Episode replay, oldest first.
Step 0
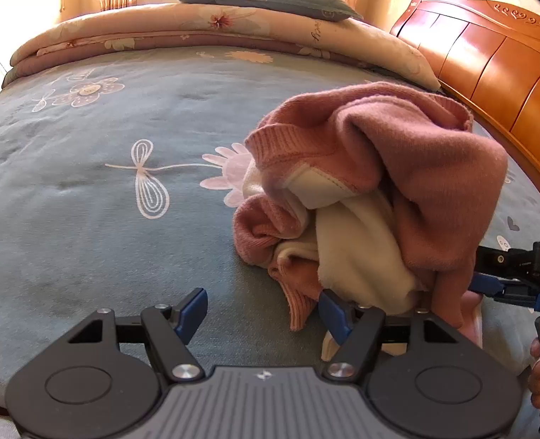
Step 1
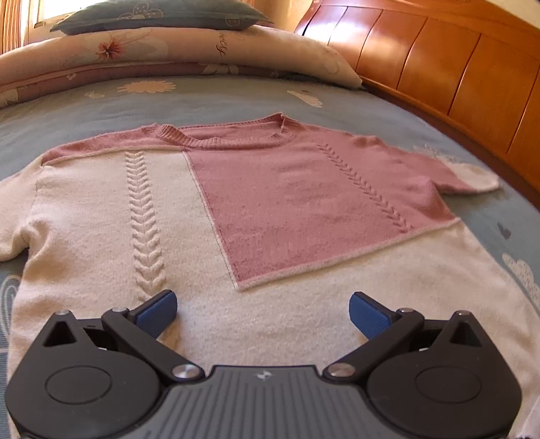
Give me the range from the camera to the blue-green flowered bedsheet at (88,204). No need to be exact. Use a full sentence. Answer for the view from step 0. The blue-green flowered bedsheet at (88,204) lies at roughly 23 centimeters from the camera.
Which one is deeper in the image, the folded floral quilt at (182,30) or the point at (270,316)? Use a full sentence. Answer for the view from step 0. Between the folded floral quilt at (182,30) and the point at (270,316), the one that lies farther from the camera is the folded floral quilt at (182,30).
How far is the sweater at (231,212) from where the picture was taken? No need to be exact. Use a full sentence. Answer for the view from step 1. The range from the camera to the sweater at (231,212) is 21 centimeters.
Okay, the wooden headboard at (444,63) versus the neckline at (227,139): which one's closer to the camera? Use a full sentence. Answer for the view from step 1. Between the wooden headboard at (444,63) and the neckline at (227,139), the one that comes first in depth is the neckline.
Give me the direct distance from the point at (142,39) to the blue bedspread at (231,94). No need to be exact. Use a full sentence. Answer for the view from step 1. The vector from the point at (142,39) to the blue bedspread at (231,94) has a length of 35 centimeters.
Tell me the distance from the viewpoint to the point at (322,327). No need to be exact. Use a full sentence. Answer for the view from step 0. The camera sees the point at (322,327) at a depth of 18 centimeters.
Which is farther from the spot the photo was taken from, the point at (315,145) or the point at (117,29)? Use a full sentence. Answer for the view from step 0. Ranking the point at (315,145) and the point at (117,29) by depth, the farther comes out as the point at (117,29).
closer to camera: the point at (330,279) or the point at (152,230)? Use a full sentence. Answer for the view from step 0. Between the point at (330,279) and the point at (152,230), the one closer to the camera is the point at (330,279).
